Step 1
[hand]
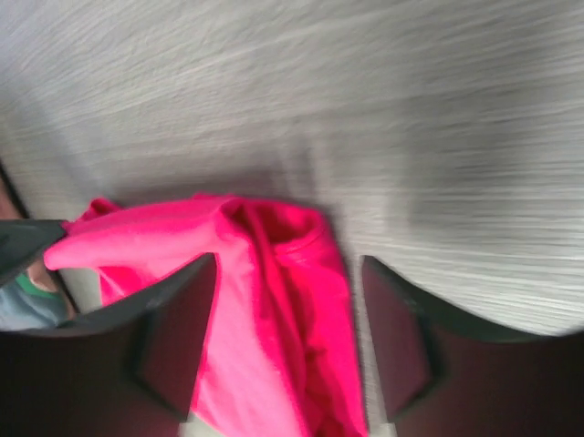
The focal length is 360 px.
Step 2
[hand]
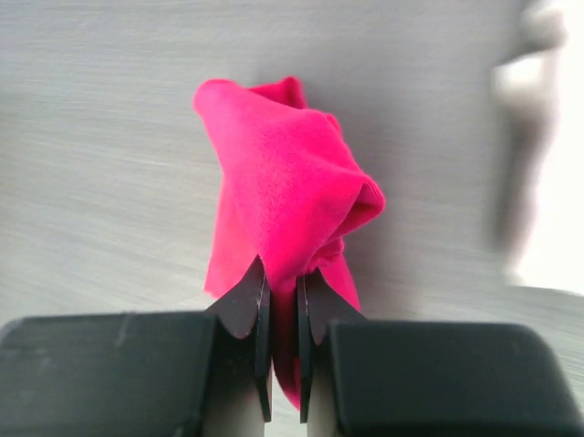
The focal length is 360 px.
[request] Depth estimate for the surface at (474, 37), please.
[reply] 27.5 centimeters
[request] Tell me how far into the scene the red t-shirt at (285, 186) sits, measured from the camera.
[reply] 12.0 centimeters
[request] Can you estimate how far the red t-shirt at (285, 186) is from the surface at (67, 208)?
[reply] 39.6 centimeters
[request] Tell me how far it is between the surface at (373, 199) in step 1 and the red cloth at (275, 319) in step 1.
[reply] 7.9 centimeters
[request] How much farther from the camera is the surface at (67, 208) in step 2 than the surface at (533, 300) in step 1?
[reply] 27.4 centimeters
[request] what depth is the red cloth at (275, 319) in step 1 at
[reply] 18.5 centimeters
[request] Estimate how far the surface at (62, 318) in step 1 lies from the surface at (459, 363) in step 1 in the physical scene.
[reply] 60.1 centimeters
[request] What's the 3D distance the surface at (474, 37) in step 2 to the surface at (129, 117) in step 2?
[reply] 33.6 centimeters
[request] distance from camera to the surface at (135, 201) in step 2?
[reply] 38.3 centimeters
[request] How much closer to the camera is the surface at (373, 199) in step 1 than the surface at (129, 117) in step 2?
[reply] 21.8 centimeters
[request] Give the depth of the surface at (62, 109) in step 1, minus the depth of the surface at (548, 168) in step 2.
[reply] 7.6 centimeters
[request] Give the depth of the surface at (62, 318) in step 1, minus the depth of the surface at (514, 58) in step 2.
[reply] 25.2 centimeters
